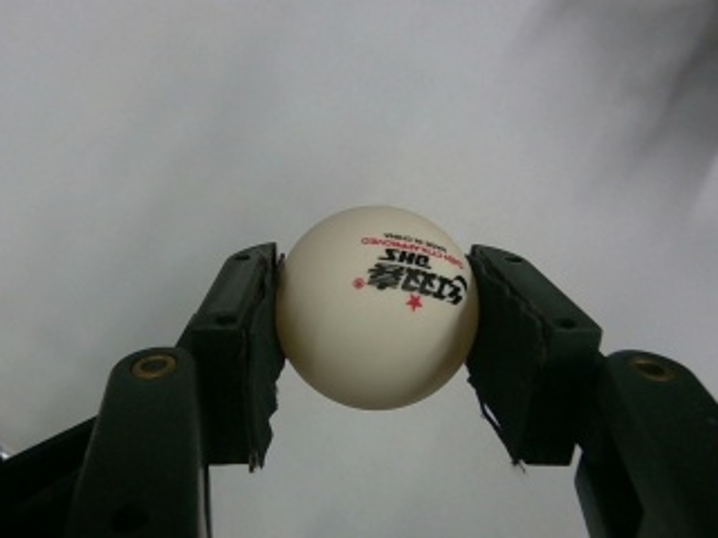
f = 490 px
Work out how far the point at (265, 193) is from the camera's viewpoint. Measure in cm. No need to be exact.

24 cm

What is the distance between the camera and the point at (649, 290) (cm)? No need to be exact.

27 cm

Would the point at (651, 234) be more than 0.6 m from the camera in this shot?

no

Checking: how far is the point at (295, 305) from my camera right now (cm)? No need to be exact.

9 cm

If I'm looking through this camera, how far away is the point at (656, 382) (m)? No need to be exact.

0.07 m

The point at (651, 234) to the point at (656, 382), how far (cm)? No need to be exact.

24 cm

